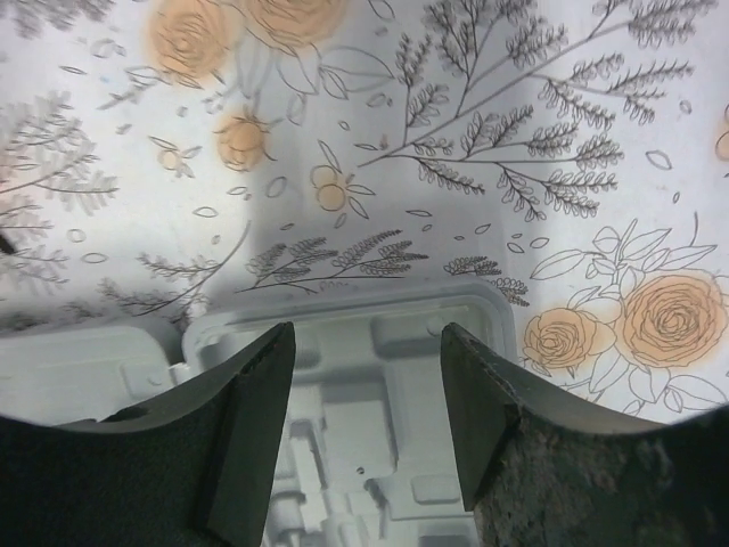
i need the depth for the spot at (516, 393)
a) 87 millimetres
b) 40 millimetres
a) 87 millimetres
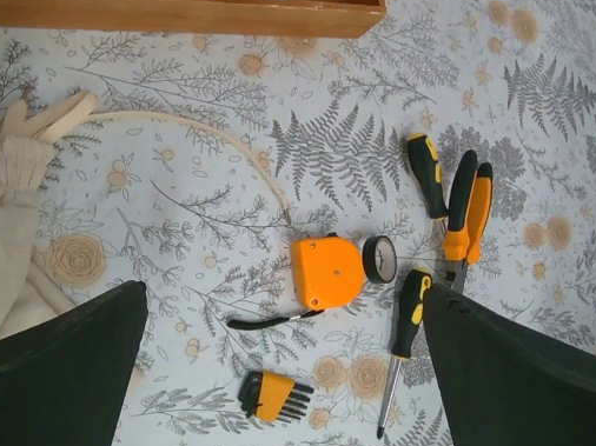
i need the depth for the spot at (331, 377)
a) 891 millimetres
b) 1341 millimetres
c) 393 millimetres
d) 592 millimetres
c) 393 millimetres
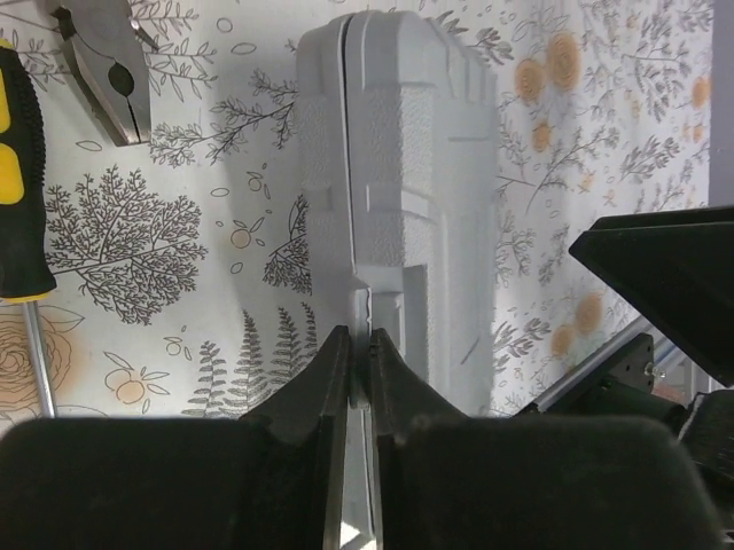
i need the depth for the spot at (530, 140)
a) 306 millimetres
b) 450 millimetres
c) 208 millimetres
a) 306 millimetres
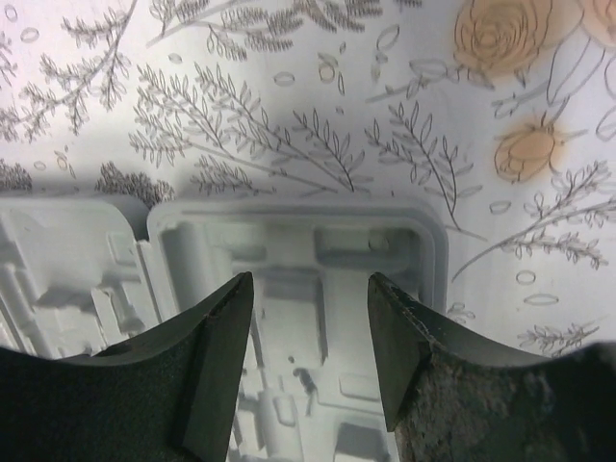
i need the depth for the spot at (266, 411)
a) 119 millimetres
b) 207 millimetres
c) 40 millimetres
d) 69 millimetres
b) 207 millimetres
